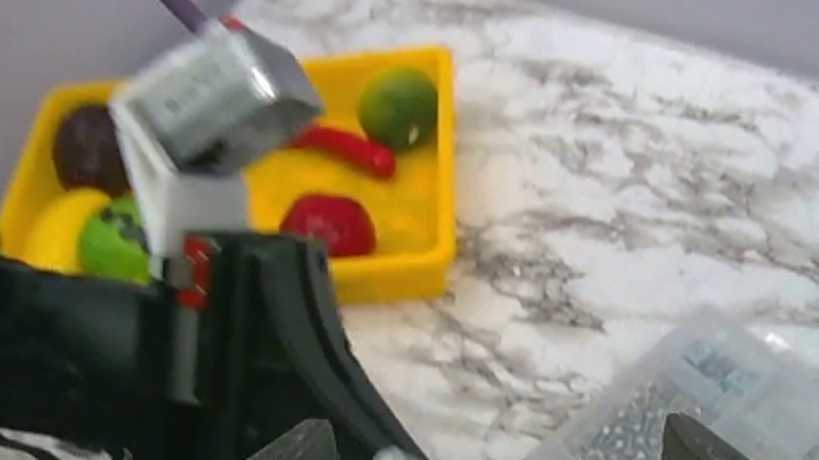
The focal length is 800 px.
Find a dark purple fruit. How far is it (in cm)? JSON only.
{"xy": [86, 153], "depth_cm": 67.8}
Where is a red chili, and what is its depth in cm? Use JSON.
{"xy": [363, 153], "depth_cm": 69.2}
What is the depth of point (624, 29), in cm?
79.9
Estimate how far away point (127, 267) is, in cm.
59.6
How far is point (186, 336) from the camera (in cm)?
23.3
